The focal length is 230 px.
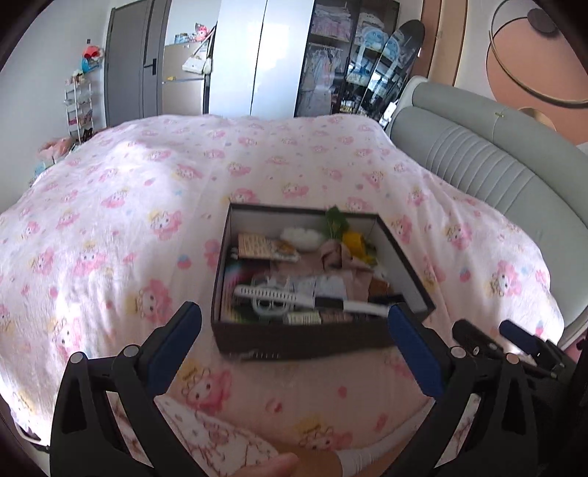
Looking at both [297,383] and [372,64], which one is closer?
[297,383]

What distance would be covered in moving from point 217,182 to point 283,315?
1.503ft

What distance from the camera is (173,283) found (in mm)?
341

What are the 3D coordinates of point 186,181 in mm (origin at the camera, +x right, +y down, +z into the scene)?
(-292, -159, 553)

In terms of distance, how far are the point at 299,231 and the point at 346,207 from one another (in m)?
0.245

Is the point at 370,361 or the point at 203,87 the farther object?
the point at 203,87

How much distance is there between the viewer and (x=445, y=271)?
0.415 m

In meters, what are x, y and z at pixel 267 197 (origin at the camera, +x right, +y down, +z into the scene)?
(-0.068, -0.112, 0.589)

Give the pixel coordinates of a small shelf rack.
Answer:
(79, 106)

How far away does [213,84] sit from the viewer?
1.550 m

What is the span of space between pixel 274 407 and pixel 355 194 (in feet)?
1.970

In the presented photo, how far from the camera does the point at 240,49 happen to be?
1.346 metres

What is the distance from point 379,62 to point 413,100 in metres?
0.840

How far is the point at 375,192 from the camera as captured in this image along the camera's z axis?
66.4 centimetres

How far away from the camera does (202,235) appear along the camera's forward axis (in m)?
0.440

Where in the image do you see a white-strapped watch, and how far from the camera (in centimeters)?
(294, 298), 30.3 centimeters

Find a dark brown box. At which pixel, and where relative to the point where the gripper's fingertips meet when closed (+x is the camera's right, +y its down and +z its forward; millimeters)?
(294, 339), offset (2, 85, 119)

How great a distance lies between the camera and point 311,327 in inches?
9.15

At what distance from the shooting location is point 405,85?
1.102 metres

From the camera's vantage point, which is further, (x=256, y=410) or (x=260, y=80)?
(x=260, y=80)

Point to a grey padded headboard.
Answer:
(496, 165)

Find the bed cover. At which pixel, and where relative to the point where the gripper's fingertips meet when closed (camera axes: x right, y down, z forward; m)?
(147, 220), offset (-0.331, -0.078, 0.305)
